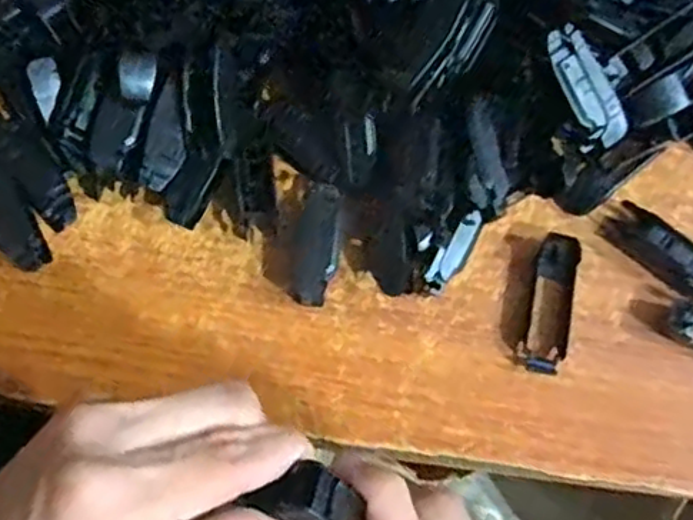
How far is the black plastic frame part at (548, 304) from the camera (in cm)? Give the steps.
Edge pixels: (565, 234), (538, 373)
Real size ≈ 5.8 cm
Size in the image = √((565 - 538)² + (373 - 234)²) = 142 px
Focal length ≈ 800 px
Depth = focal length · real size / size in the image = 800 · 5.8 / 142 = 32.7 cm
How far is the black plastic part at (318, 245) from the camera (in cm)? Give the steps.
Edge pixels: (327, 184), (303, 305)
Real size ≈ 5.0 cm
Size in the image = √((327 - 303)² + (305 - 184)²) = 123 px
Depth = focal length · real size / size in the image = 800 · 5.0 / 123 = 32.5 cm
